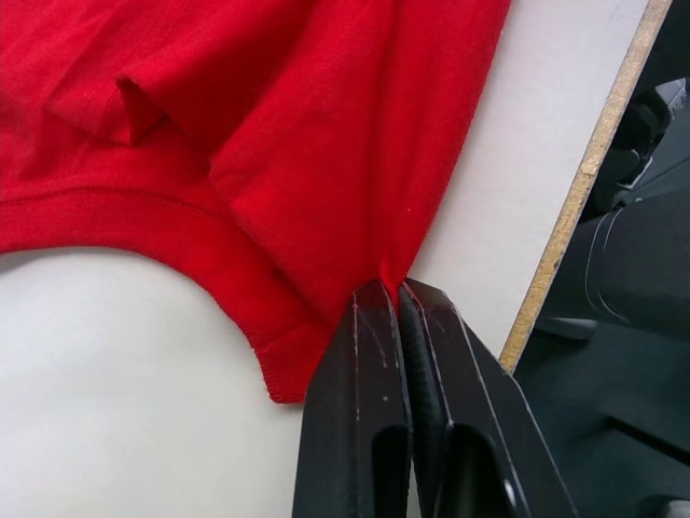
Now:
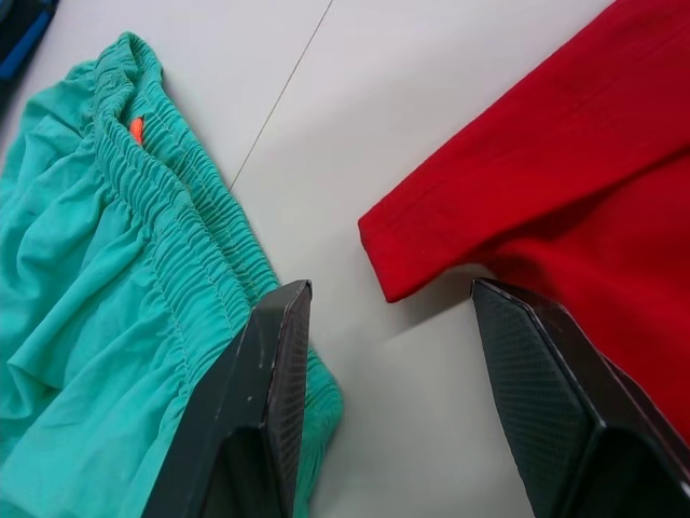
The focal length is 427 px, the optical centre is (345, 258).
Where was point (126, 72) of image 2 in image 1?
out of view
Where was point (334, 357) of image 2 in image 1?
out of view
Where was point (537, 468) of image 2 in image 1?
on the gripper
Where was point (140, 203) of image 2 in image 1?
out of view
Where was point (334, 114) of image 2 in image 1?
out of view
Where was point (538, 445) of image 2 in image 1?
on the gripper
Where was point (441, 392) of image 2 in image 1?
out of view
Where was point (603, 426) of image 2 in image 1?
on the gripper
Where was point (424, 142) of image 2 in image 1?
out of view
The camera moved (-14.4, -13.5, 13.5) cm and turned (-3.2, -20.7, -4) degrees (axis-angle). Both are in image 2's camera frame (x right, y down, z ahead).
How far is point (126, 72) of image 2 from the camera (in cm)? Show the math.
Match in image 1: out of view, so can't triangulate
Estimated depth ≈ 19.5 cm
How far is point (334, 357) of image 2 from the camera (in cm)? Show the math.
Match in image 1: out of view, so can't triangulate
Estimated depth ≈ 11.9 cm
